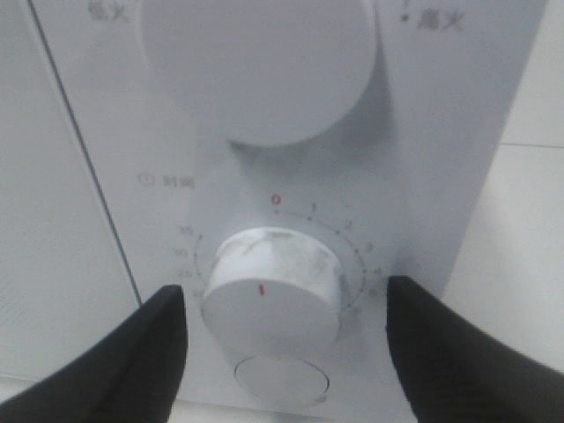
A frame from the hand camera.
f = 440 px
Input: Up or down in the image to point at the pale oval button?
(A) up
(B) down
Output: B
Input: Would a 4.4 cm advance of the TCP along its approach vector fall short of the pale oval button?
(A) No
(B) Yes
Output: A
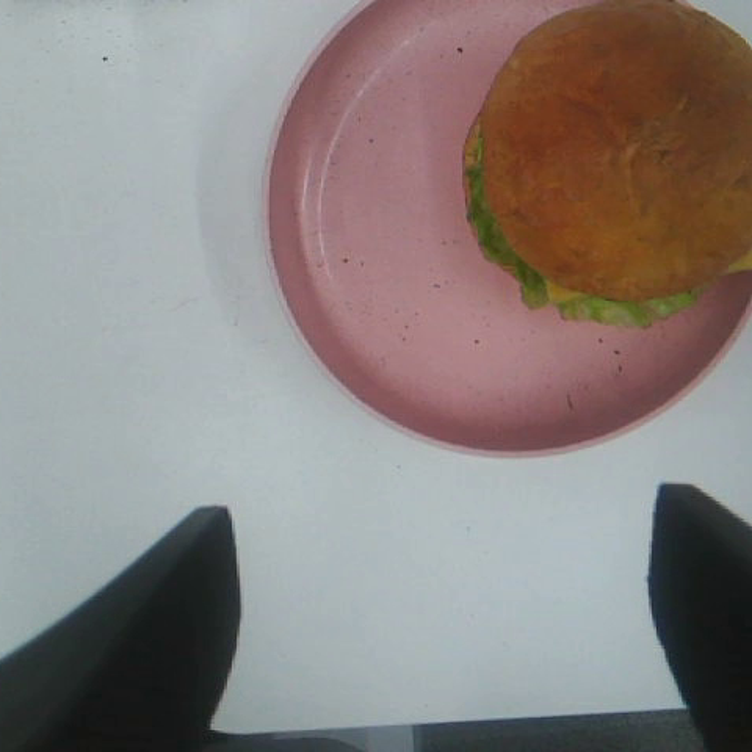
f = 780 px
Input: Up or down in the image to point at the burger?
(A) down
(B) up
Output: B
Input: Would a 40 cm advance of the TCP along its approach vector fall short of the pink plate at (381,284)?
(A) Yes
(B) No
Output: B
